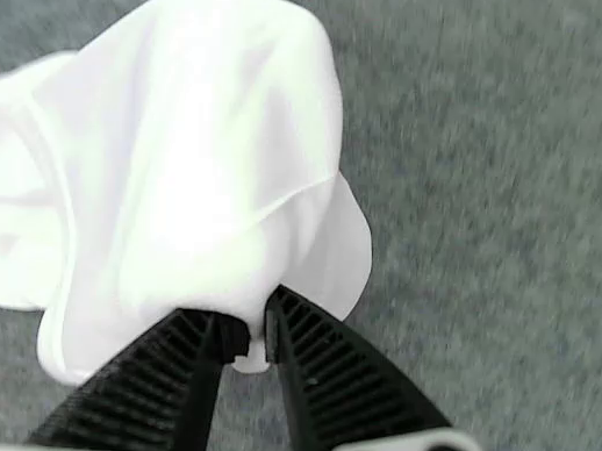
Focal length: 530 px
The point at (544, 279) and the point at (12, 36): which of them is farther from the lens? The point at (544, 279).
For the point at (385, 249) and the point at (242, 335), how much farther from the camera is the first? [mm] ~177 mm.
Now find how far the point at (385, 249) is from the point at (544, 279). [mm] ~104 mm.
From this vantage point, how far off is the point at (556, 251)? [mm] ~331 mm.
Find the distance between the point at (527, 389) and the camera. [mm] ~328 mm.
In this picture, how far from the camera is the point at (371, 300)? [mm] ~303 mm.
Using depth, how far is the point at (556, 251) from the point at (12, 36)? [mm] ~334 mm.
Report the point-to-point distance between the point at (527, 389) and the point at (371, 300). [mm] ~113 mm.
